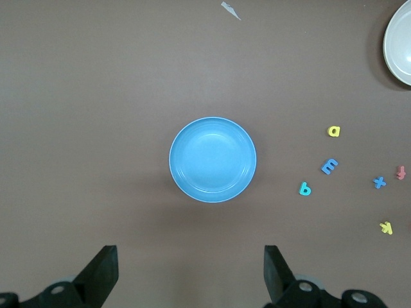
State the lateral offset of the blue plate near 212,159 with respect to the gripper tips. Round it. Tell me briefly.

It comes to 2 cm to the right.

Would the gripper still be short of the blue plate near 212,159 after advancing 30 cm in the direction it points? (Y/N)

Y.

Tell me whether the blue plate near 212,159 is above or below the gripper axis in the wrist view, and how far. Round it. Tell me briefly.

Looks like 2 cm up.

